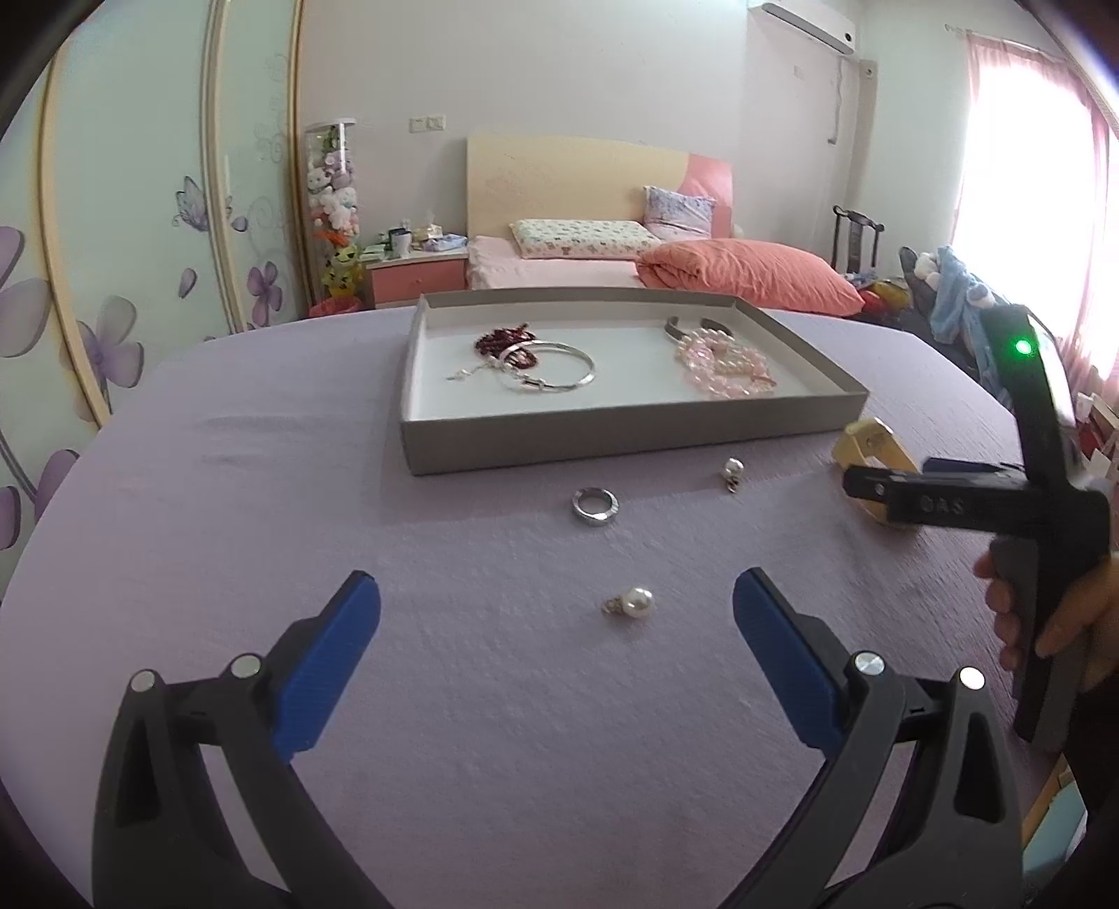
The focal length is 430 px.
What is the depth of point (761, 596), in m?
0.090
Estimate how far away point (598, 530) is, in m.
0.199
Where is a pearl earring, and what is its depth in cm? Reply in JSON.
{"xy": [731, 473], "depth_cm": 22.5}
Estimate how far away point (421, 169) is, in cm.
170.1
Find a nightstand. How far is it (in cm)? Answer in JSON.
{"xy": [417, 277], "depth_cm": 174.5}
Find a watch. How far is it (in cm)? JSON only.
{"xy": [871, 448], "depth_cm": 23.5}
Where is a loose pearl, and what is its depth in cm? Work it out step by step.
Position in the image: (633, 602)
Edges: (612, 614), (652, 596)
Size in the image = √((652 - 612)² + (614 - 596)²) = 44 px
Actual size ≈ 1.7 cm
Depth = focal length · actual size / size in the image = 430 · 1.7 / 44 = 16.6 cm
